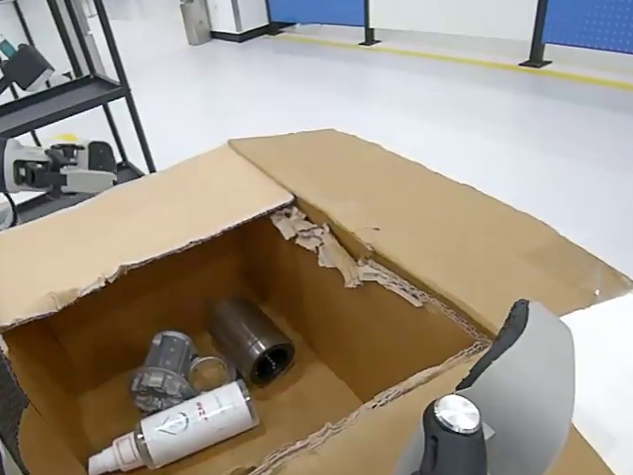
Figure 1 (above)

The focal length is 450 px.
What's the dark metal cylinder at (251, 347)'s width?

51 mm

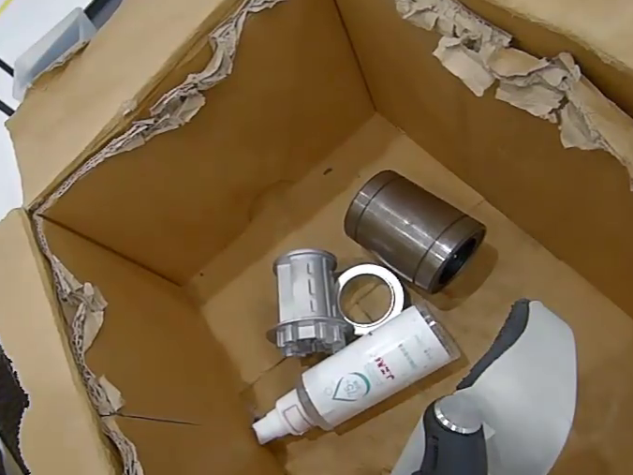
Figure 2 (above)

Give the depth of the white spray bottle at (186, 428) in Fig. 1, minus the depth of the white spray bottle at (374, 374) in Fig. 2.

70 mm

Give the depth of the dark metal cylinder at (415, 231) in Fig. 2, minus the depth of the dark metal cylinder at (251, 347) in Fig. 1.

-104 mm

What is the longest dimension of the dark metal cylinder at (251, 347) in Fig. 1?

87 mm

